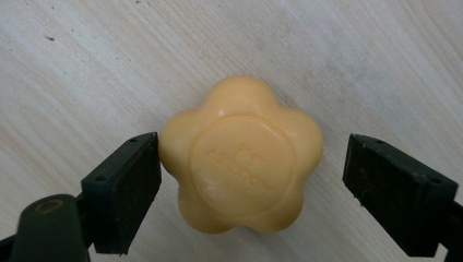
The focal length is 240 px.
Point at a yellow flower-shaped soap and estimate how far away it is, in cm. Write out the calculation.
Position in the image: (240, 161)
Endpoints: (159, 155), (321, 152)
Size in pixels = sqrt((321 - 159)^2 + (155 - 152)^2) = 162 px
Actual size: about 5.4 cm
Depth = focal length * actual size / size in pixels = 240 * 5.4 / 162 = 8.0 cm
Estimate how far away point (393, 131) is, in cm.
12.3
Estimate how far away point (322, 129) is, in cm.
12.2
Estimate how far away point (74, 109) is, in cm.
11.9
